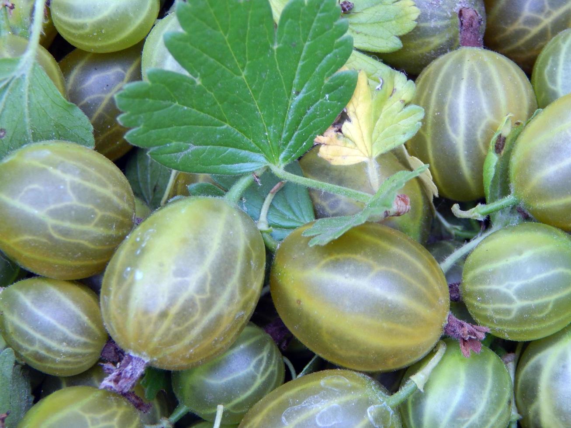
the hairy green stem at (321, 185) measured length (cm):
1.3
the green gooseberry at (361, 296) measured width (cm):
1.7
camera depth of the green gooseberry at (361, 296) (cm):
9.1
